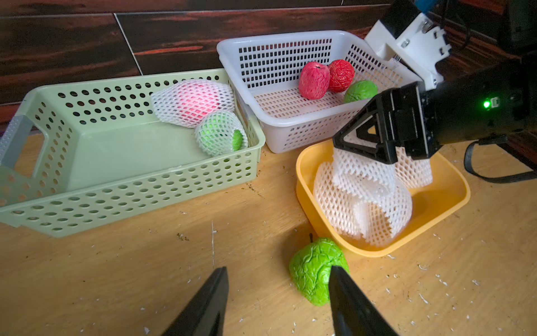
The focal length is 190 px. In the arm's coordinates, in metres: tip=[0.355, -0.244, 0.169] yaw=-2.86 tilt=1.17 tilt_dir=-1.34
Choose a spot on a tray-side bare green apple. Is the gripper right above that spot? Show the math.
Tray-side bare green apple: at (311, 264)
Going straight down, the gripper lands at: (259, 312)
Error right in the image: about 0.048 m
Error up in the image: about 0.033 m
Image right, in the arm's axes = (cos(yaw), sin(yaw)) = (cos(-2.86), sin(-2.86)) = (-0.961, -0.278)
Image up, in the arm's axes = (-sin(yaw), cos(yaw)) = (0.278, -0.961)
Move = error right * image right + error up * image up = 0.048 * (-0.961, -0.278) + 0.033 * (0.278, -0.961) = (-0.037, -0.045) m
Target = tip + move = (0.355, -0.244) + (-0.037, -0.045) = (0.318, -0.289) m
Distance to move = sqrt((-0.037)^2 + (-0.045)^2) = 0.058 m
Lined up (within 0.02 m)? 0.058 >= 0.02, so no
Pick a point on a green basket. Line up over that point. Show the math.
Green basket: at (116, 200)
Going straight down, the gripper lands at: (259, 312)
Error right in the image: about -0.178 m
Error up in the image: about 0.095 m
Image right, in the arm's axes = (cos(yaw), sin(yaw)) = (cos(-2.86), sin(-2.86)) = (-0.961, -0.278)
Image up, in the arm's axes = (-sin(yaw), cos(yaw)) = (0.278, -0.961)
Move = error right * image right + error up * image up = -0.178 * (-0.961, -0.278) + 0.095 * (0.278, -0.961) = (0.197, -0.042) m
Target = tip + move = (0.355, -0.244) + (0.197, -0.042) = (0.552, -0.286) m
Distance to move = sqrt(0.197^2 + (-0.042)^2) = 0.201 m
Lined up before the move (within 0.02 m)? 0.201 >= 0.02, so no
